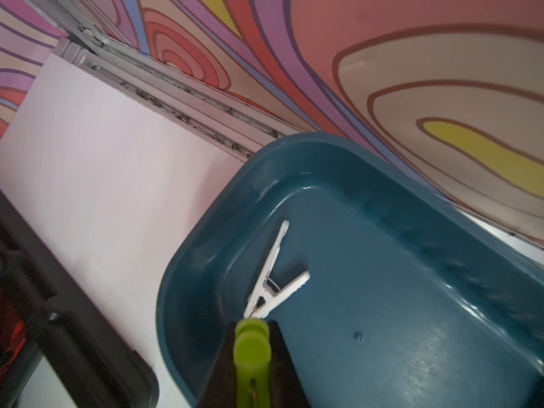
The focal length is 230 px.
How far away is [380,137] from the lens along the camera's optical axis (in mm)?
161

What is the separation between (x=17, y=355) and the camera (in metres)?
0.196

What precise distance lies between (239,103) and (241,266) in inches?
6.51

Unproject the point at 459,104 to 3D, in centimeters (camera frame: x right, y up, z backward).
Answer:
(8.3, 4.1, -10.7)

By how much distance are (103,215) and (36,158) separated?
0.476 feet

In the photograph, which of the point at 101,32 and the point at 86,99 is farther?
the point at 101,32

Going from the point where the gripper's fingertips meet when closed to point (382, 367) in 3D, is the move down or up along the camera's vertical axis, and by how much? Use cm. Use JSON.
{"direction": "down", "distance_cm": 5.5}

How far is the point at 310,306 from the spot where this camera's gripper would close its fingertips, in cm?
9.3

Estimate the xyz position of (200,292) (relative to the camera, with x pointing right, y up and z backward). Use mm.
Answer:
(-56, -65, -174)

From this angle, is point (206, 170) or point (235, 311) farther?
point (206, 170)

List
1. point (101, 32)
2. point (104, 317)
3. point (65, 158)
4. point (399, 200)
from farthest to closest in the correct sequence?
point (101, 32), point (65, 158), point (104, 317), point (399, 200)

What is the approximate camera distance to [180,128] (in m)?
0.237

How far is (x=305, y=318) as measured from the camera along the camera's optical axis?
17.8 centimetres

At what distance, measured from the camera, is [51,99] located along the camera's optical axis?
0.288 metres

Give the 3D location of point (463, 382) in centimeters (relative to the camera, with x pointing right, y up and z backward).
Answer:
(12.3, -10.8, -15.7)

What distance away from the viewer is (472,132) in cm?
11.7

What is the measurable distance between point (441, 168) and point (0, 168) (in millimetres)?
503

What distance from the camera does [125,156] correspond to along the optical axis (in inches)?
9.72

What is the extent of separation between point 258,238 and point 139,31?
0.826 ft

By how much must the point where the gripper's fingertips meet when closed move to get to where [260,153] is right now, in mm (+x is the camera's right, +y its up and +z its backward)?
(-6, 81, -51)

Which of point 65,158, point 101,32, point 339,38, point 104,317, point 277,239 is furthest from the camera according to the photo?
point 101,32

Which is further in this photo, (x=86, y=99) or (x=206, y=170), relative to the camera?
(x=86, y=99)

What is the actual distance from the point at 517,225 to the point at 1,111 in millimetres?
593

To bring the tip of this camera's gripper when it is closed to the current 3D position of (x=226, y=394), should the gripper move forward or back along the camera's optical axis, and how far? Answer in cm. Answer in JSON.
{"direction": "back", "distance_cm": 3.8}

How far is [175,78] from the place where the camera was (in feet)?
0.914

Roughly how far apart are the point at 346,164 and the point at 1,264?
0.331 meters

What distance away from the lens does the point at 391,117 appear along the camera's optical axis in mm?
139
